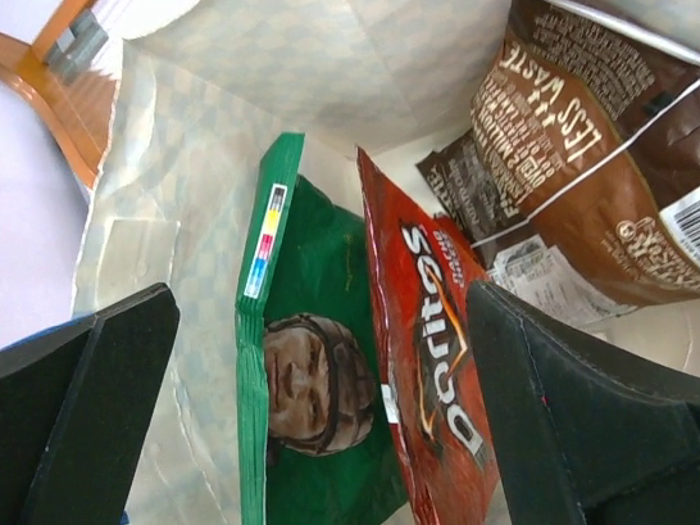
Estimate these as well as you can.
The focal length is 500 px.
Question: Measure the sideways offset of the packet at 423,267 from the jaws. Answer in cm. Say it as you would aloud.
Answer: Five centimetres to the right

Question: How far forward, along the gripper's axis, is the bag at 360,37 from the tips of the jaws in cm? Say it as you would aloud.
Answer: Twelve centimetres

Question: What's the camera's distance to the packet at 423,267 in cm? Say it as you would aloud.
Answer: Twenty-seven centimetres

